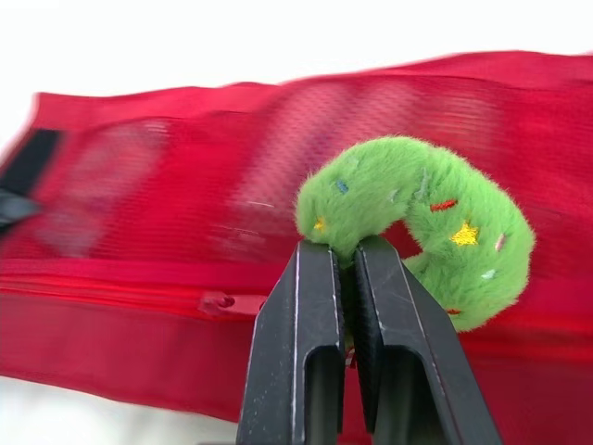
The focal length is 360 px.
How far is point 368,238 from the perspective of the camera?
83 mm

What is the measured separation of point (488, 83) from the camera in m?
0.164

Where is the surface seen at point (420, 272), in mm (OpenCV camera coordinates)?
(31, 13, 91)

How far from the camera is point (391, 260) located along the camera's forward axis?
7.5cm

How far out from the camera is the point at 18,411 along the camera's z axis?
14.6cm

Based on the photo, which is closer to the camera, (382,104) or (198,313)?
(198,313)

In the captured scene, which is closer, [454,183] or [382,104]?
[454,183]

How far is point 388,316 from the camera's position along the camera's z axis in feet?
0.201

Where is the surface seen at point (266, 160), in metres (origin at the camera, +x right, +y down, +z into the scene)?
(-0.014, -0.028, 0.163)

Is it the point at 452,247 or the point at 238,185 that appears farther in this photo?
the point at 238,185

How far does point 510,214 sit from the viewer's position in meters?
0.085

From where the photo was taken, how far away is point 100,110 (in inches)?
9.50

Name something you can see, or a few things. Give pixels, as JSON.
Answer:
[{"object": "fuzzy green ring toy", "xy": [435, 223]}]

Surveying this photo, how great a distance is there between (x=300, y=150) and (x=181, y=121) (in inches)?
3.53

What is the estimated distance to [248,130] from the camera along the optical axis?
18.5 centimetres

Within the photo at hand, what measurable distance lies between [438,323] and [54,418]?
156 millimetres

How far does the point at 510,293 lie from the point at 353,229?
4.2 centimetres

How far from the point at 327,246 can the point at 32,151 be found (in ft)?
0.819
